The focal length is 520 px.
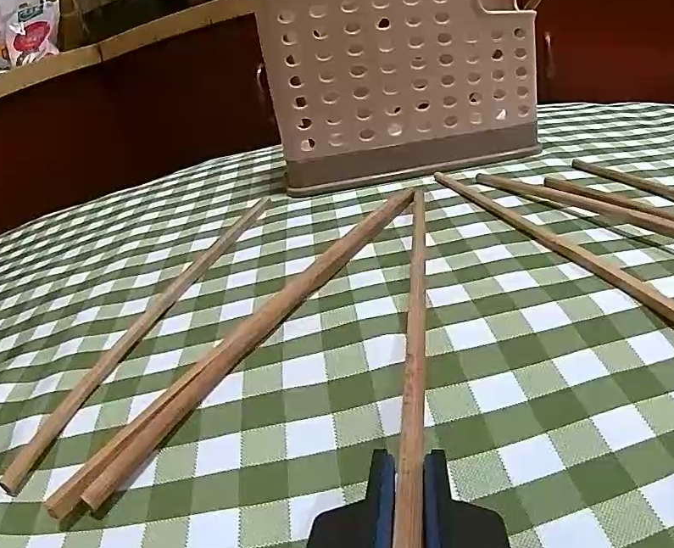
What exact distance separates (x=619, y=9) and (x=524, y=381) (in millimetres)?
681

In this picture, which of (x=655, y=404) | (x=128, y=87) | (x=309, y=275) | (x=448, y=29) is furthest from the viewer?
(x=128, y=87)

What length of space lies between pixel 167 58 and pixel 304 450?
84.7 cm

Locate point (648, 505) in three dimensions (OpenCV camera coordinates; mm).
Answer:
(73, 53, 98)

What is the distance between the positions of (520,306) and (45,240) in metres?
0.391

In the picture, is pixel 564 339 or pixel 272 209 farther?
pixel 272 209

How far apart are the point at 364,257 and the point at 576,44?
0.593 m

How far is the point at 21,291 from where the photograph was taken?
309mm

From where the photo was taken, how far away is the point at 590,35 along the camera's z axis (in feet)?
2.028

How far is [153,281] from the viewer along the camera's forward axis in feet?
0.883

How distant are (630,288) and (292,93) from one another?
0.747 feet

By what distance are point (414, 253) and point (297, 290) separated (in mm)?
53

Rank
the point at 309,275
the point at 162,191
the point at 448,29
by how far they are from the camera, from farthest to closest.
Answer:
the point at 162,191, the point at 448,29, the point at 309,275

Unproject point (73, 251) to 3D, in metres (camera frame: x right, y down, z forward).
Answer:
(-0.197, -0.022, 0.356)

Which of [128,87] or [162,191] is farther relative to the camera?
[128,87]

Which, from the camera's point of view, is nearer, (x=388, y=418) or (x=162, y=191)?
(x=388, y=418)

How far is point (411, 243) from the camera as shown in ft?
0.822

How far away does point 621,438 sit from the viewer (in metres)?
0.120

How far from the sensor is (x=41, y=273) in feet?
1.070

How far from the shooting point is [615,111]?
44.8 centimetres

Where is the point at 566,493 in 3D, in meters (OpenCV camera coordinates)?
(0.055, 0.052, 0.109)

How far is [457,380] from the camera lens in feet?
0.510

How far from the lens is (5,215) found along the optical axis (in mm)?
664
